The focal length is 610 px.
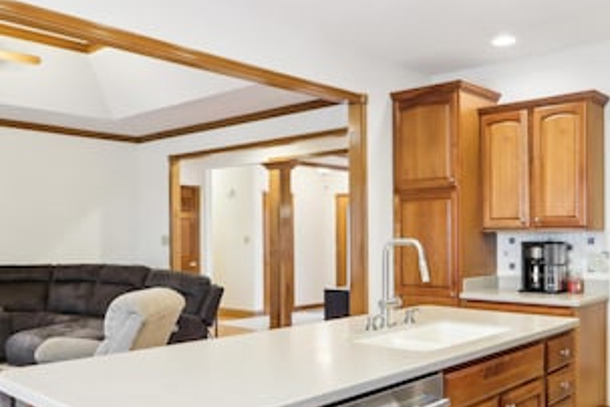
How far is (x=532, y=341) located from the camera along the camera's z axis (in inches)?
105

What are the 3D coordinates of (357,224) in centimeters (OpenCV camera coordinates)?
(41, 17, 474)

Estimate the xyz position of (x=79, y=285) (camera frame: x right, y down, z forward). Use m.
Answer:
(-2.59, 0.95, 7.11)

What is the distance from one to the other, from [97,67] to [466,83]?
4195mm

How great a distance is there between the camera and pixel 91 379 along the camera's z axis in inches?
69.4

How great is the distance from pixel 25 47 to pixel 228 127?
2232 mm

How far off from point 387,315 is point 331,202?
26.8 feet

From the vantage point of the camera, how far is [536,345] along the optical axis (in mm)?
2698

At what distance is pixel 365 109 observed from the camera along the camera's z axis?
15.8ft

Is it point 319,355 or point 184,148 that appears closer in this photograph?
point 319,355

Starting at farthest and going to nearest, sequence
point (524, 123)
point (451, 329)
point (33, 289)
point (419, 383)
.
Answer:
point (33, 289)
point (524, 123)
point (451, 329)
point (419, 383)

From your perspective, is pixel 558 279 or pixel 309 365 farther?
pixel 558 279

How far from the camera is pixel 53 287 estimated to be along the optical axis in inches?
280

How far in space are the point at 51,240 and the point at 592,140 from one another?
6256 millimetres

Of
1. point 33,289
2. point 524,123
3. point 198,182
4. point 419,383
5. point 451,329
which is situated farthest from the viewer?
point 198,182

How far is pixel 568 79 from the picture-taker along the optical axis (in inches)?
181

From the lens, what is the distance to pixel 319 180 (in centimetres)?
1070

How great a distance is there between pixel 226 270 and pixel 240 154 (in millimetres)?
3051

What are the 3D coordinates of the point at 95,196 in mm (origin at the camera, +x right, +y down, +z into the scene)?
(-2738, -78, 8132)

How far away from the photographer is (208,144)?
749cm

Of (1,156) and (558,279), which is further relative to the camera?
(1,156)

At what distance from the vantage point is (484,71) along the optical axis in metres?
5.06

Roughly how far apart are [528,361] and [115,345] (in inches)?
75.4
